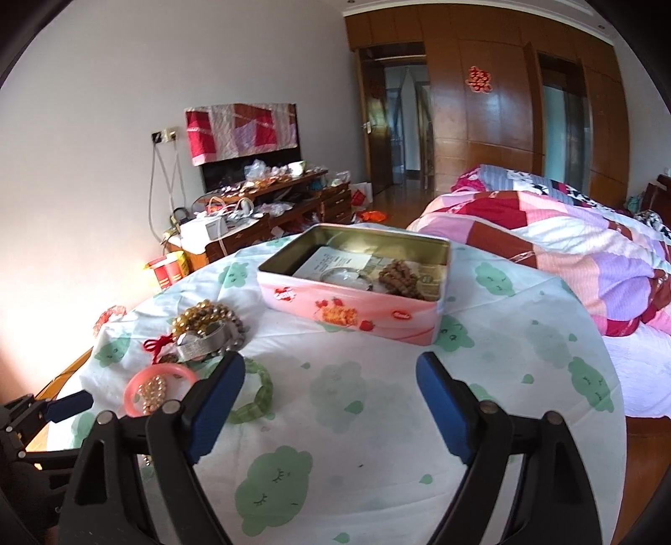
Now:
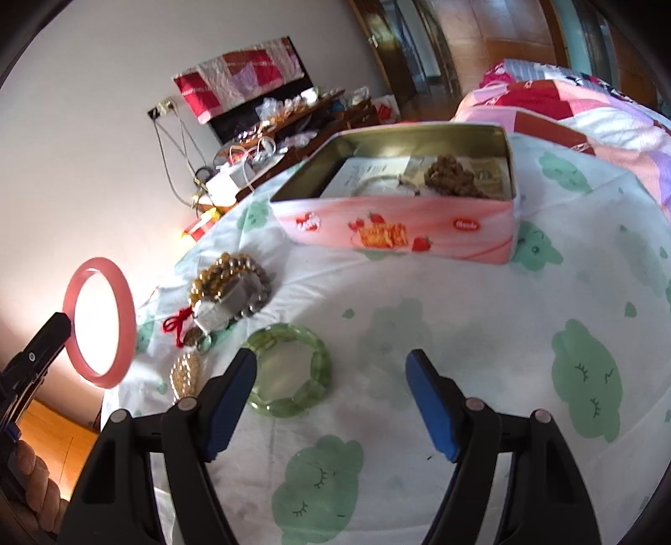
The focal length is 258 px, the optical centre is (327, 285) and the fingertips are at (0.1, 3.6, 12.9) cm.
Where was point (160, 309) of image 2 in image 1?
[138, 330]
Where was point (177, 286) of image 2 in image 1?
[157, 315]
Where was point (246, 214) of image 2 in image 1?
[227, 271]
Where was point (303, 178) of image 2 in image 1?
[284, 255]
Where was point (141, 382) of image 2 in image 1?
[112, 388]
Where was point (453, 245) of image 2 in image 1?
[389, 329]
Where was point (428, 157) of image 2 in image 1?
[386, 258]
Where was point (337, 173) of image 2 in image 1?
[311, 257]
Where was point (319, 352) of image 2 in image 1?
[281, 389]
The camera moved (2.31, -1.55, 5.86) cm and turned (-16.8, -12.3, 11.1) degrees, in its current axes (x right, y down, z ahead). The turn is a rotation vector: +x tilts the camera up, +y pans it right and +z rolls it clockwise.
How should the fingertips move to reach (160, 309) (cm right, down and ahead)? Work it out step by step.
In image 1: (138, 330)
Lens distortion: too large to triangulate
Depth ~ 25.1 cm
Right of the camera ~ -19.2 cm
Down from the camera ~ 2.7 cm
From the fingertips = (right, down, depth) - fingertips = (-19.2, 2.7, 25.1) - (0.1, 3.6, 12.9) = (-19.3, -0.9, 12.2) cm
Would closing now pinch that exact spot? no
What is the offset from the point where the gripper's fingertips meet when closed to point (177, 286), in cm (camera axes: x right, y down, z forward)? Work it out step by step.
In image 1: (157, 315)
Lens distortion: too large to triangulate
Depth ~ 26.8 cm
Right of the camera ~ -17.7 cm
Down from the camera ~ 0.0 cm
From the fingertips = (right, down, depth) - fingertips = (-17.7, 0.0, 26.8) - (0.1, 3.6, 12.9) = (-17.8, -3.6, 13.9) cm
Would closing now pinch that exact spot? no
